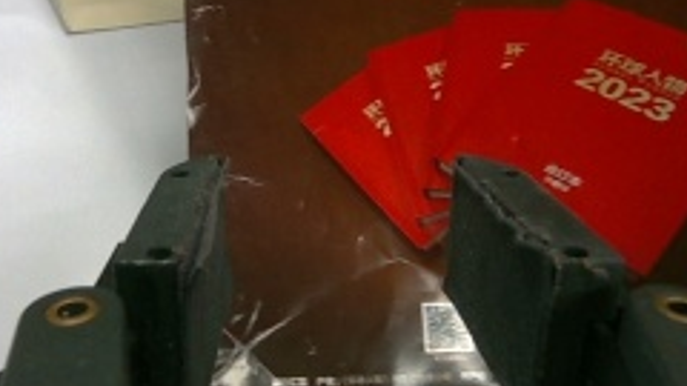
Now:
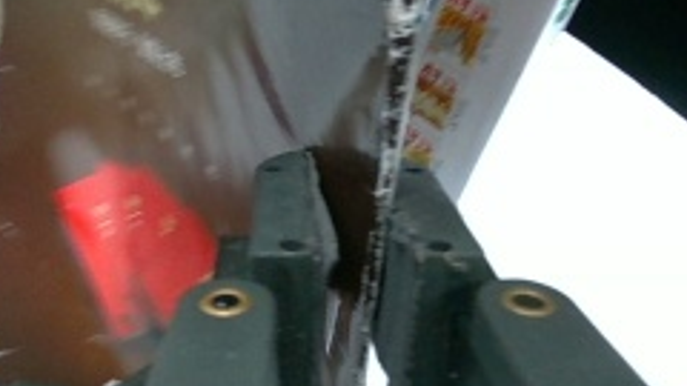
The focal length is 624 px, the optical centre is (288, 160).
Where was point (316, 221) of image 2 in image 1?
on the gripper
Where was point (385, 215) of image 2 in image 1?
on the gripper
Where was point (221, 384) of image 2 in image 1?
on the gripper
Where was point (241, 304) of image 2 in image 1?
on the gripper
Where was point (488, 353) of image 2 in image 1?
on the gripper
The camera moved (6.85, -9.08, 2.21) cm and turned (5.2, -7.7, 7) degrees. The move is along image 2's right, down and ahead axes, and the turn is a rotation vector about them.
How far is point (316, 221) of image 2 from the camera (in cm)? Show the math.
In image 1: it moves with the camera, so can't triangulate
Estimated depth ~ 8.7 cm
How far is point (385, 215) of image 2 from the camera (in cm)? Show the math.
In image 1: it moves with the camera, so can't triangulate
Estimated depth ~ 8.8 cm
